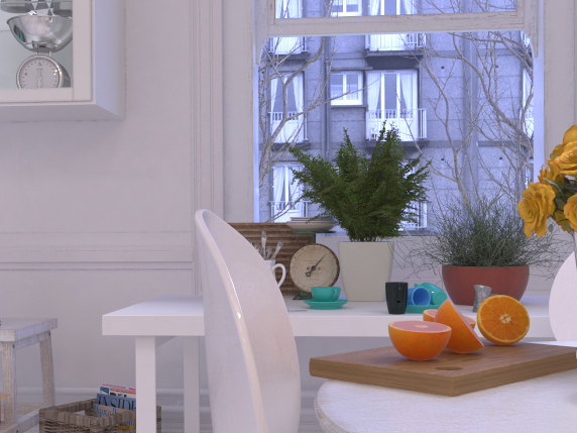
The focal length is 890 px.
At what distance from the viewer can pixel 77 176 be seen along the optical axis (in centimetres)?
324

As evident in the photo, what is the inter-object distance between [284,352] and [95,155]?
2.24 m

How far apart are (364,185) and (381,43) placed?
4.14 meters

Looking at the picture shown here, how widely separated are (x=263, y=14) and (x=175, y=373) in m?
1.36

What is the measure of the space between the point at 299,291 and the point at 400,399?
186 centimetres

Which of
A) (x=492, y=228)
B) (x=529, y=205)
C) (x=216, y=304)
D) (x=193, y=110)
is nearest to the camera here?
(x=216, y=304)

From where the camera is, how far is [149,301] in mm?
2653

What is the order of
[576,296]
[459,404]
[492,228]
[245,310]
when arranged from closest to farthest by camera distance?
[459,404] → [245,310] → [576,296] → [492,228]

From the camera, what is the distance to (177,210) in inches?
126

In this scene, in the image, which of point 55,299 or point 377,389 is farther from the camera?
point 55,299

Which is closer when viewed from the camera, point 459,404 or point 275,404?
point 459,404

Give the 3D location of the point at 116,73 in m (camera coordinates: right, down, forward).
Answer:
(-0.60, -0.50, 3.11)

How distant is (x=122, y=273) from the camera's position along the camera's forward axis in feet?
10.6

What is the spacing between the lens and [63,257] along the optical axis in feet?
10.5

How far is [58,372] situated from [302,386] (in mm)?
894

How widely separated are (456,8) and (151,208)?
1326 mm

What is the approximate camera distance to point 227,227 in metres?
1.04

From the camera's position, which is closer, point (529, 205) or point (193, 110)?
point (529, 205)

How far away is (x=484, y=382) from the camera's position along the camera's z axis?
1068 mm

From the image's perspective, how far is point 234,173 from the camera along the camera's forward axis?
3.24 m

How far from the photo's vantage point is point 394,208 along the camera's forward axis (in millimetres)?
2515

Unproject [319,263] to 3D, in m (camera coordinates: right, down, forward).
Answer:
(0.09, 0.14, 2.72)

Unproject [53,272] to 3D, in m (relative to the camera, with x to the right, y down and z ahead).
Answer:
(-0.86, 0.20, 3.24)
